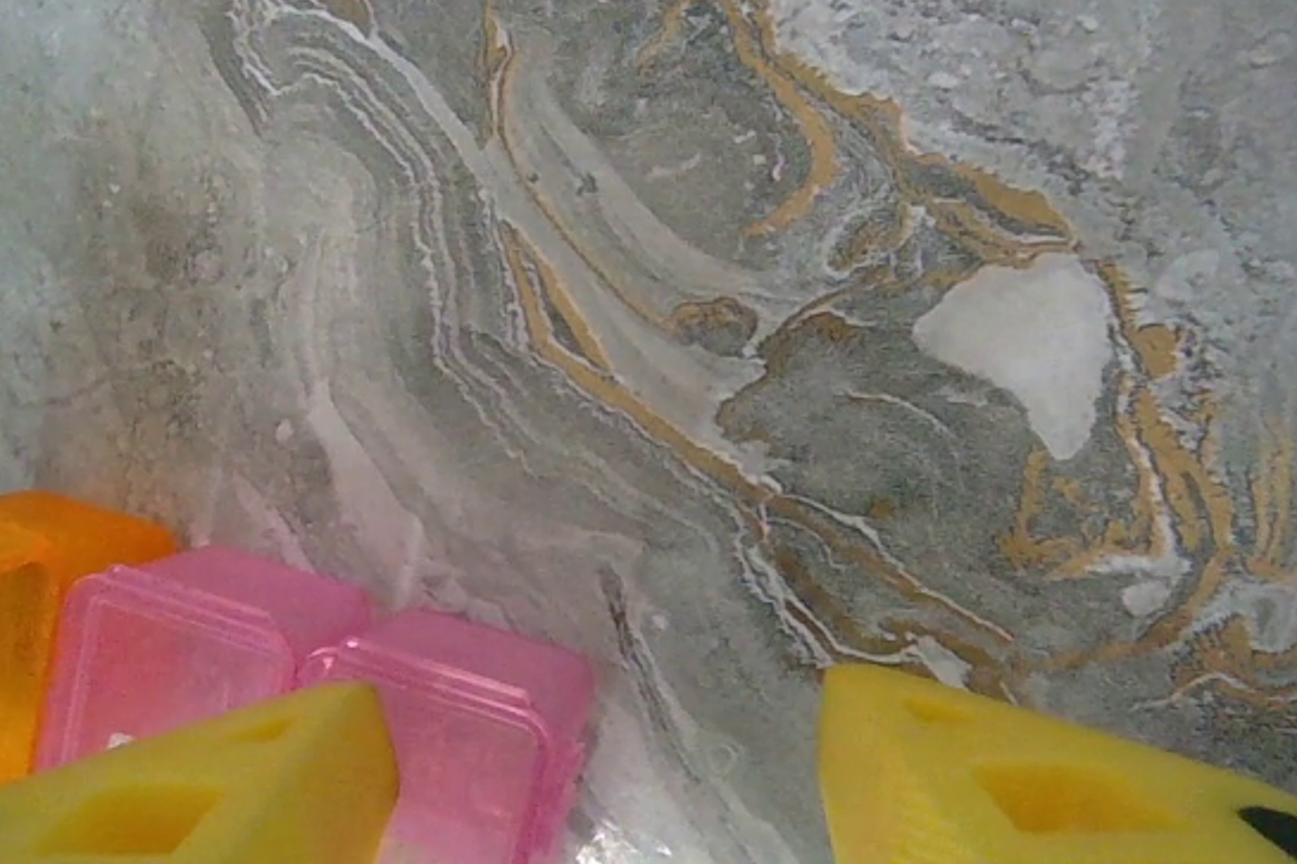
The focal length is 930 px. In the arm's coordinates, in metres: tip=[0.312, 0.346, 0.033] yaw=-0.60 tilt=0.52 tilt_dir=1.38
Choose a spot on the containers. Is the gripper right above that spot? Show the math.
Containers: pixel (448, 767)
Going straight down, the gripper lands at: (630, 666)
Gap right in the image ≈ -0.016 m
Gap up in the image ≈ -0.006 m
Image right, in the arm's axes = (cos(yaw), sin(yaw)) = (cos(-0.60), sin(-0.60)) = (0.825, -0.565)
Image up, in the arm's axes = (-sin(yaw), cos(yaw)) = (0.565, 0.825)
Move = gap right × image right + gap up × image up = -0.016 × (0.825, -0.565) + (-0.006) × (0.565, 0.825) = (-0.017, 0.004) m
Goal = tip + move = (0.312, 0.346) + (-0.017, 0.004) = (0.295, 0.350) m
Length of the move = √((-0.017)² + 0.004²) = 0.017 m
Lined up (within 0.02 m)? 0.017 < 0.02, so yes
